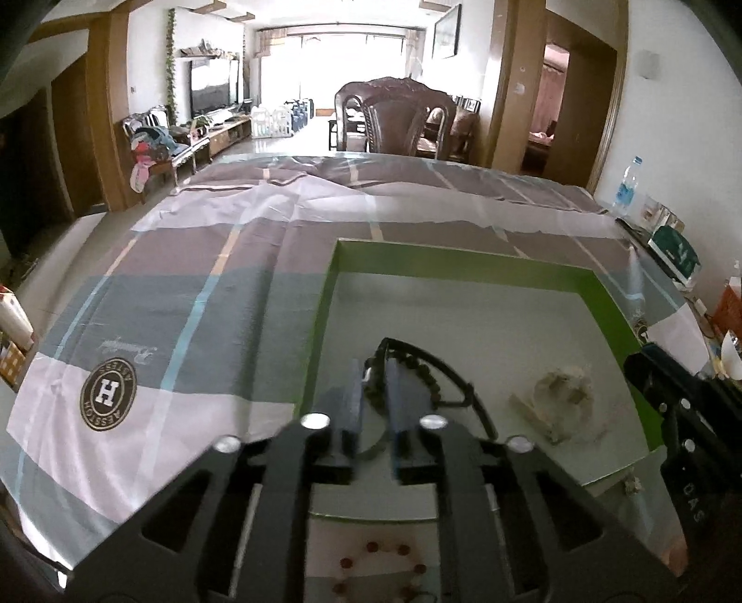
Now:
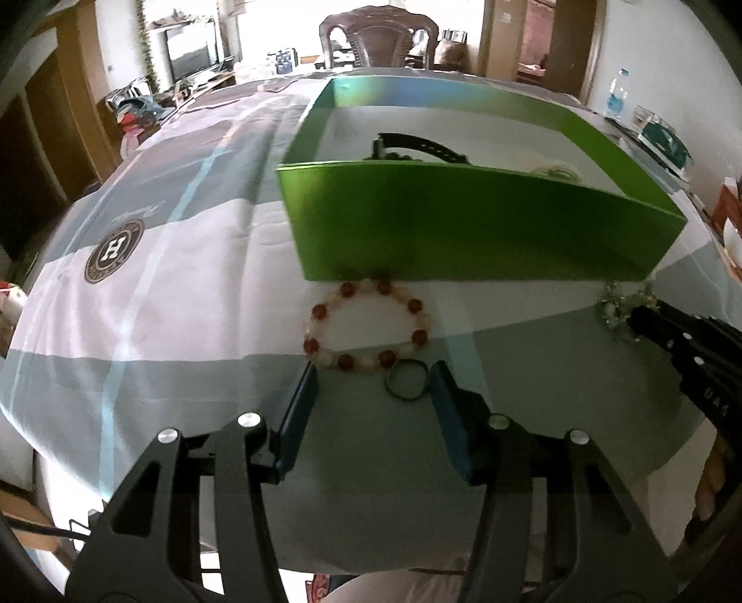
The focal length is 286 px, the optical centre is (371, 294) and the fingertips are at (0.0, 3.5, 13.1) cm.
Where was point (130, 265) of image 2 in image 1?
[128, 429]
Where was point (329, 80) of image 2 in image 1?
[336, 242]
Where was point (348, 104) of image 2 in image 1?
[354, 270]
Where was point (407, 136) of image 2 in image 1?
[412, 346]
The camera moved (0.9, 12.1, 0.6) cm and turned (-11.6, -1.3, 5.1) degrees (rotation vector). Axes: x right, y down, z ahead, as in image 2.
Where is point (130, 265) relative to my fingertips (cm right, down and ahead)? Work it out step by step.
In image 1: (128, 429)
Lens distortion: too large to triangulate
Estimated depth ≈ 17.2 cm
Right of the camera ≈ -20.0 cm
Down from the camera ≈ -2.4 cm
Offset = (right, down, depth) - fingertips = (-20.0, -2.4, 17.2) - (0.0, 3.5, 13.1) = (-20.0, -5.9, 4.1) cm
If I closed now, would that point be between the fingertips? no
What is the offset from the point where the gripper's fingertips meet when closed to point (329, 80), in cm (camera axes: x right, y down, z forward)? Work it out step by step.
In image 1: (336, 242)
Lens distortion: too large to triangulate
Estimated depth ≈ 20.4 cm
Right of the camera ≈ -3.9 cm
Down from the camera ≈ -19.4 cm
Offset = (right, down, depth) - fingertips = (-3.9, -19.4, 20.4) - (0.0, 3.5, 13.1) = (-3.9, -22.9, 7.3) cm
If I closed now, would that point be between the fingertips? no
